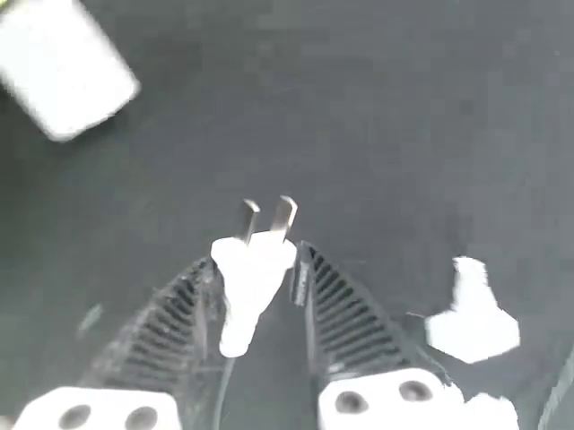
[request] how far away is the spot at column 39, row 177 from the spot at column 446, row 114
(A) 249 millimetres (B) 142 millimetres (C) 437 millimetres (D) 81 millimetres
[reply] (A) 249 millimetres
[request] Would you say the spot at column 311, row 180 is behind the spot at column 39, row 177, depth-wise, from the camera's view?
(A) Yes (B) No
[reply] (A) Yes
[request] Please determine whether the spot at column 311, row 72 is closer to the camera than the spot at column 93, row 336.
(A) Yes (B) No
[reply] (B) No
